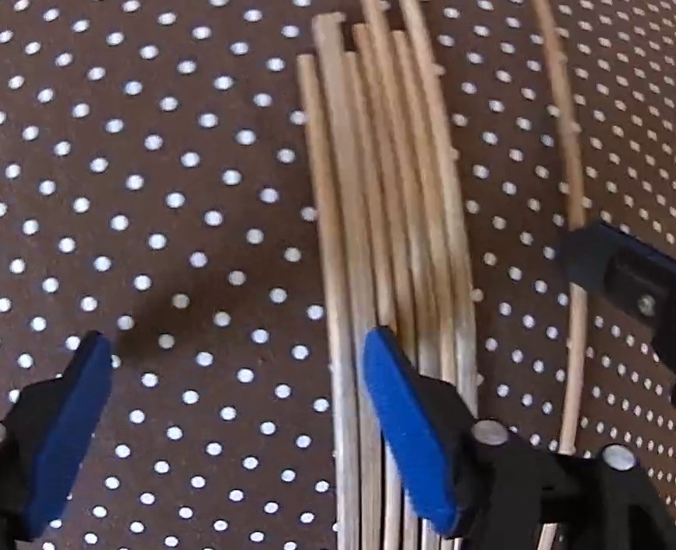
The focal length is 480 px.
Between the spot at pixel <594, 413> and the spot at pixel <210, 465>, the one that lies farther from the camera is the spot at pixel <594, 413>.
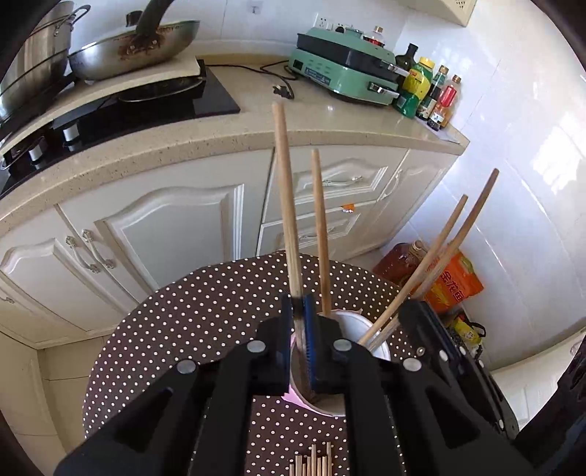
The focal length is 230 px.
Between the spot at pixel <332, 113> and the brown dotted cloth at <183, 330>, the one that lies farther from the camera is the spot at pixel <332, 113>.
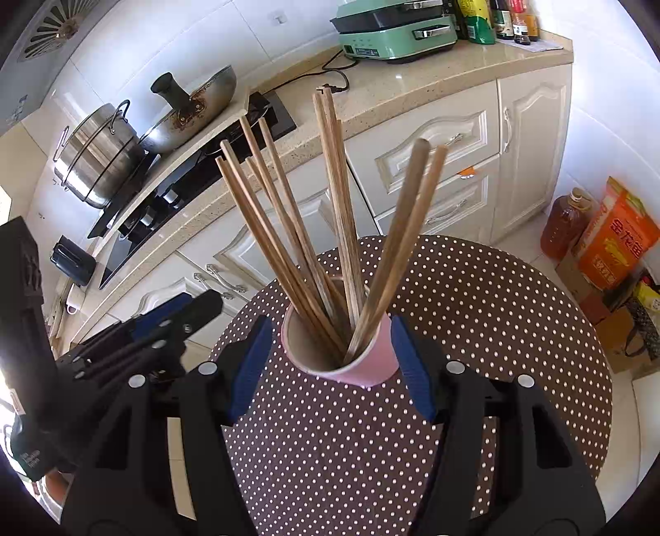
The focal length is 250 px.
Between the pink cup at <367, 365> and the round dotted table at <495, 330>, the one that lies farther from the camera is the round dotted table.
